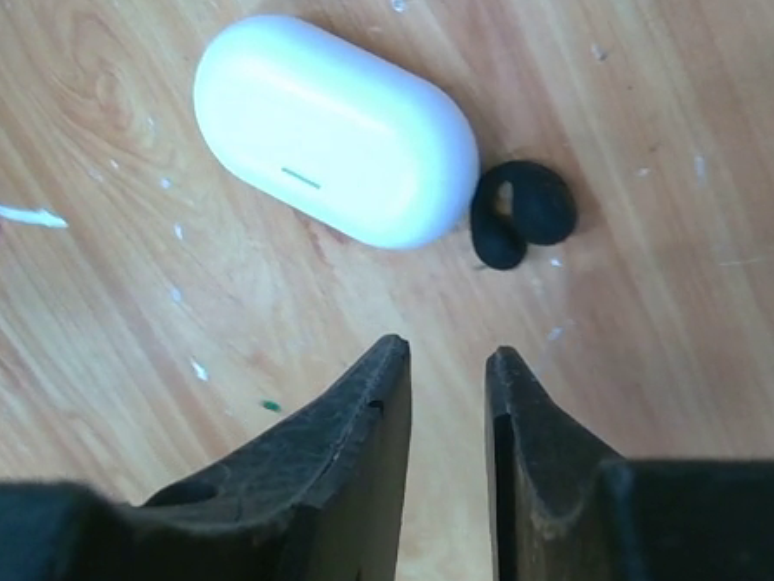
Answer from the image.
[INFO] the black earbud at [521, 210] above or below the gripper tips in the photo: above
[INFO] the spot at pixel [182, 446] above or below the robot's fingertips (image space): below
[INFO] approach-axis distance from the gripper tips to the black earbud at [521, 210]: 3.3cm
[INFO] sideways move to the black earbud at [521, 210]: right by 1.6cm
